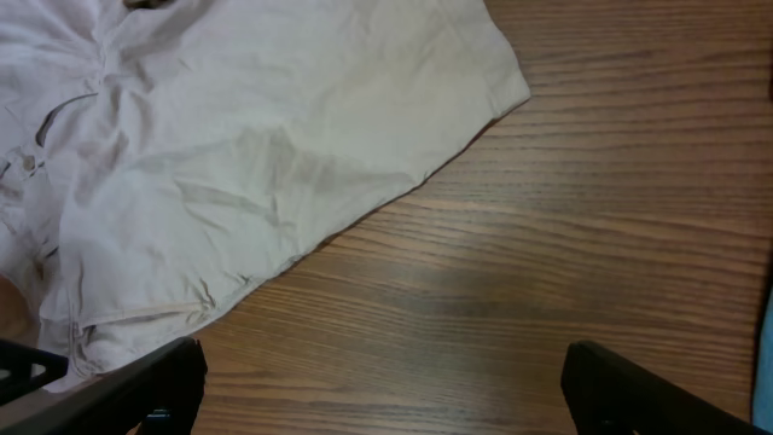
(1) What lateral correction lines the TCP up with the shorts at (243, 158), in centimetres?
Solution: Left: 13.0 cm
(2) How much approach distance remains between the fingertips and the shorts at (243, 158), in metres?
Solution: 0.276 m
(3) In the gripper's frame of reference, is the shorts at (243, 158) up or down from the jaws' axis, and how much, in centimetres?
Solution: Down: 3.1 cm
